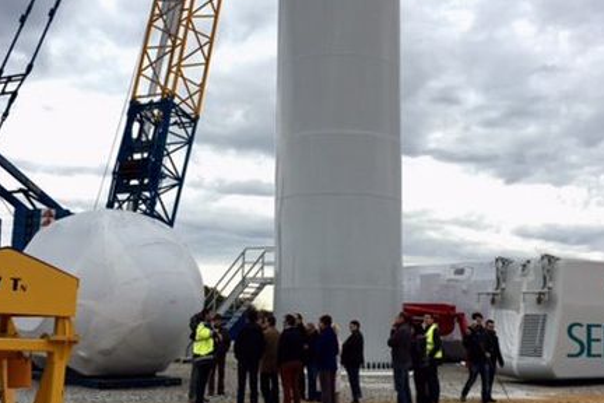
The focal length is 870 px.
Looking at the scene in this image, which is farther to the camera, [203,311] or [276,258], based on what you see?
[276,258]

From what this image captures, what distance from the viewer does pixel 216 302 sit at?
29.0 meters

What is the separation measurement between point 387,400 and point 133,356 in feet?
15.5

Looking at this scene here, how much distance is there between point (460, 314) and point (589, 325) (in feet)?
18.5

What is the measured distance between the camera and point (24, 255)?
6973 mm

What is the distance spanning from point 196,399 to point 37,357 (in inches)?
189

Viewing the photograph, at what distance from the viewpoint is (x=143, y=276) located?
1587 centimetres

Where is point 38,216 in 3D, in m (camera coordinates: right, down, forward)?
(-11.26, 0.63, 36.94)

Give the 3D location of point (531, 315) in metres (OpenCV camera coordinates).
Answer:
(4.93, 2.45, 18.92)

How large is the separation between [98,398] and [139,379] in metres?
1.97

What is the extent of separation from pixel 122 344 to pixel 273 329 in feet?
10.8

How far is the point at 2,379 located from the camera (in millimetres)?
8274

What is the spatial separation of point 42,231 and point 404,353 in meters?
7.94

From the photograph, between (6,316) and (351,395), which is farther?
(351,395)

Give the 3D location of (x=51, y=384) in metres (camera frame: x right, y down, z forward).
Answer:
(-2.04, 1.49, 7.05)

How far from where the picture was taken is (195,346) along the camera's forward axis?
13975 millimetres

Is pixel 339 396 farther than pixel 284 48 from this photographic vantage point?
No

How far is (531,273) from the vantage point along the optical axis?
1906cm

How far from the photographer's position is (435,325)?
14.5 metres

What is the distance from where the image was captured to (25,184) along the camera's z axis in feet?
126

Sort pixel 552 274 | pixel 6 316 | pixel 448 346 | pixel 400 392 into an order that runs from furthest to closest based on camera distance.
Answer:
1. pixel 448 346
2. pixel 552 274
3. pixel 400 392
4. pixel 6 316

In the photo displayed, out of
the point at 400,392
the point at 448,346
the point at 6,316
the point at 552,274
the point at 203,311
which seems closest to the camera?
the point at 6,316

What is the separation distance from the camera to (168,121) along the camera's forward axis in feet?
130
